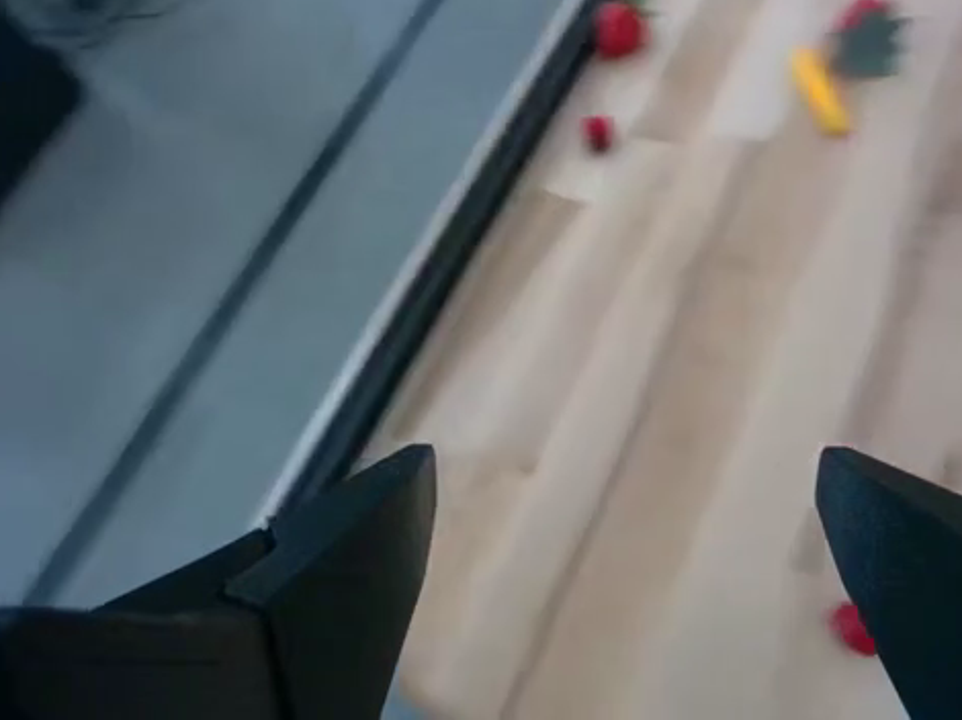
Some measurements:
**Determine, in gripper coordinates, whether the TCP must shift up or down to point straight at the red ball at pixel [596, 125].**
Up

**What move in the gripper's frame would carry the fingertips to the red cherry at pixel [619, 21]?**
Right by 2.1 centimeters, up by 11.4 centimeters, forward by 37.6 centimeters

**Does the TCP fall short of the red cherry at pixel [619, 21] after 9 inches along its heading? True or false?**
True

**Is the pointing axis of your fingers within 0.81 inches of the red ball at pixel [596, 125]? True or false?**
False

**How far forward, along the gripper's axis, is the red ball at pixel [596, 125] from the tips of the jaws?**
Approximately 33.3 centimeters

